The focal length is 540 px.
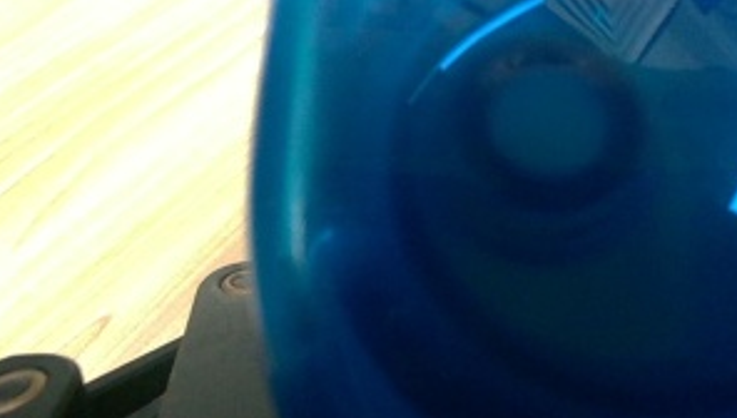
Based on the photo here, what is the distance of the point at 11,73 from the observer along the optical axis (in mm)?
241

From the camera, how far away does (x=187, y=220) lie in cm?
21.0

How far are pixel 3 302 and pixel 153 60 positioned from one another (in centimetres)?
10.8

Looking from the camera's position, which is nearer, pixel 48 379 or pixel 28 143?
pixel 48 379

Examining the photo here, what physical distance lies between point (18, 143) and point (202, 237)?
0.09 meters

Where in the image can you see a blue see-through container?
(591, 202)

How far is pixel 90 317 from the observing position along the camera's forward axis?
0.658 feet

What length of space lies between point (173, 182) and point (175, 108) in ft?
0.11

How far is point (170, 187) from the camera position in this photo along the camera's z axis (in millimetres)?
216

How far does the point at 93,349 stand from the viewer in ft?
0.65

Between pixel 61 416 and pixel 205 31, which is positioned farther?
pixel 205 31

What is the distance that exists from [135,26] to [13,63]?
2.06 inches

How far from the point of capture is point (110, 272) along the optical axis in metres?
0.21

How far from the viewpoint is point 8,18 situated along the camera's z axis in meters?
0.25

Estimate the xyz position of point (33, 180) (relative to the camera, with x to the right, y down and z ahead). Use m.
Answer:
(-0.129, -0.012, 0.222)

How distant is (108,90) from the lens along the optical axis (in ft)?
0.77

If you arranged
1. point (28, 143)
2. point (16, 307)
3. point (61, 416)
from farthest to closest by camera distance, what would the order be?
point (28, 143)
point (16, 307)
point (61, 416)

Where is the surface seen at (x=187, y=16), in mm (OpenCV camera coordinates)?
(-80, -86, 245)
